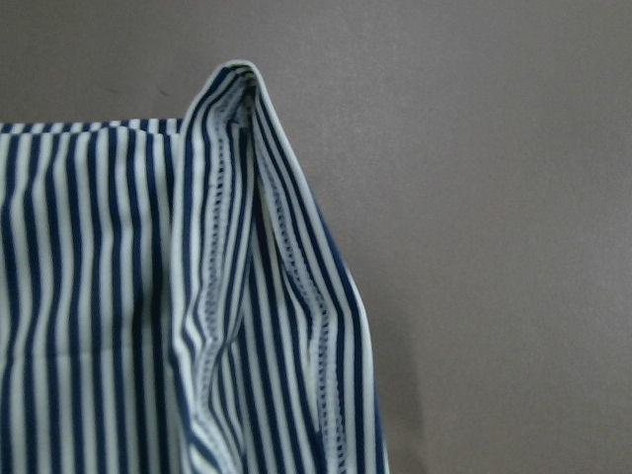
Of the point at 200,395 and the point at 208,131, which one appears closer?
the point at 200,395

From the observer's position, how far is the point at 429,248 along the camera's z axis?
0.195m

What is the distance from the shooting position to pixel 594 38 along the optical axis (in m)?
0.252

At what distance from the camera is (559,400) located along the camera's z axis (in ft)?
0.647

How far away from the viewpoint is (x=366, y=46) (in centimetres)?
20.7

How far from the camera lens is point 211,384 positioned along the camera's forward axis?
0.147 meters

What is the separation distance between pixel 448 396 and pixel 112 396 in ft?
0.409

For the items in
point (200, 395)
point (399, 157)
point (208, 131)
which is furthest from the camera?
point (399, 157)

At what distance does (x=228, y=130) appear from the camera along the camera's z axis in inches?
6.65

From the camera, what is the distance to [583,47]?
0.248m

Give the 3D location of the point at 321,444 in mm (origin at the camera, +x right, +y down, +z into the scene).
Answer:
(1, 69, 151)

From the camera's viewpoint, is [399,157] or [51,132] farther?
[399,157]

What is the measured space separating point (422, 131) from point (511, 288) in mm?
80

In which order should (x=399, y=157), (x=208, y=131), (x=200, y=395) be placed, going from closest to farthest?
1. (x=200, y=395)
2. (x=208, y=131)
3. (x=399, y=157)

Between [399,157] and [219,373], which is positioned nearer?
[219,373]

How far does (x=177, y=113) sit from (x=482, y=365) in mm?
160

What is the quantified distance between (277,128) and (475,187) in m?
0.096

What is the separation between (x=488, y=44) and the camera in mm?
229

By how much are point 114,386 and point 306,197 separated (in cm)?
8.9

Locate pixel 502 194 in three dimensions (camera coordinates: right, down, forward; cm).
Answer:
(8.6, -1.9, 21.2)

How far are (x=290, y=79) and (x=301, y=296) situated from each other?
93 millimetres

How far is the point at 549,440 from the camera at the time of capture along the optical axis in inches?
7.55

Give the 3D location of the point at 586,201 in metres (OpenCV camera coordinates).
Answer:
(0.133, -0.017, 0.225)
